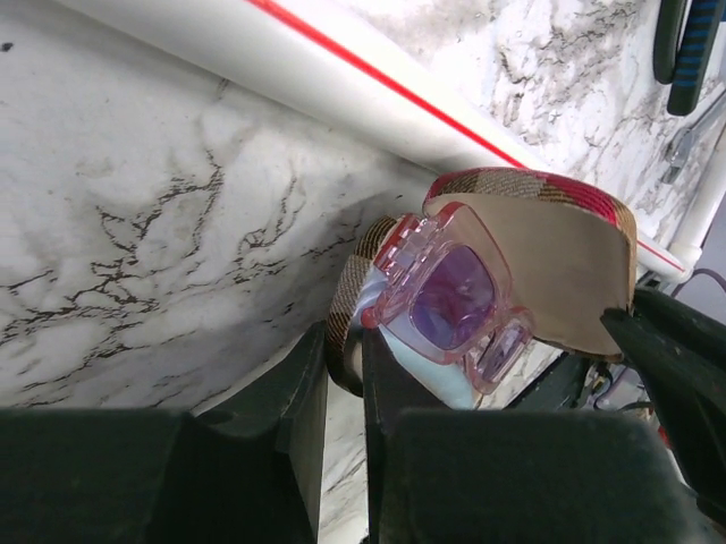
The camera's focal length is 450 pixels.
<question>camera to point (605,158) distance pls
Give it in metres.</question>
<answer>0.296m</answer>
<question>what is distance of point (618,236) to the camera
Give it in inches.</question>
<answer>4.5in</answer>
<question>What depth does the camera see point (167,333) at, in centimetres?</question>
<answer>12.0cm</answer>
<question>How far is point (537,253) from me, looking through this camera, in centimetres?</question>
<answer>14.4cm</answer>
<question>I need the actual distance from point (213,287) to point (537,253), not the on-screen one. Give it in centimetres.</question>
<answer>10.1cm</answer>
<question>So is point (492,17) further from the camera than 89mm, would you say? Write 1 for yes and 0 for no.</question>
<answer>1</answer>
